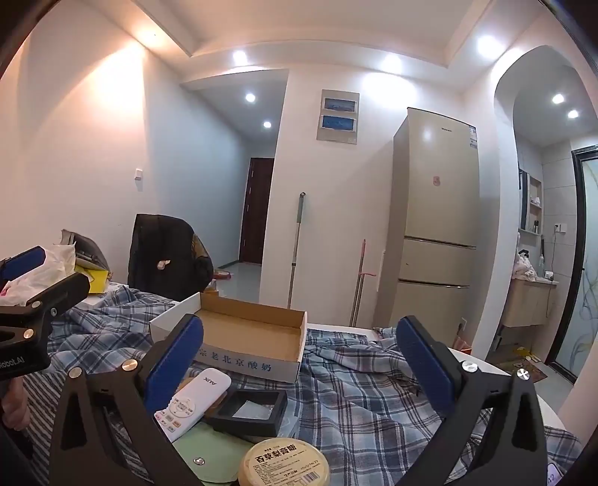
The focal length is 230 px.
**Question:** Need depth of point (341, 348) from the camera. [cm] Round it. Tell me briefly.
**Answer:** The range from the camera to point (341, 348) is 38 cm.

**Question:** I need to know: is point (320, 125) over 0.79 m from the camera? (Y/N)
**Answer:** Y

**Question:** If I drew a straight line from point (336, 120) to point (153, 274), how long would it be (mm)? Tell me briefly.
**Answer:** A string stretched from point (336, 120) to point (153, 274) would measure 1814 mm.

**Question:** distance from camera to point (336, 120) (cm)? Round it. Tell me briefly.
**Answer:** In camera coordinates, point (336, 120) has a depth of 165 cm.

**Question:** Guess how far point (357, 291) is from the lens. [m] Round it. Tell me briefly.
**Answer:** The camera sees point (357, 291) at a depth of 1.51 m.

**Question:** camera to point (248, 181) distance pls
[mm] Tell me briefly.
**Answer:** The z-distance from the camera to point (248, 181) is 4475 mm.

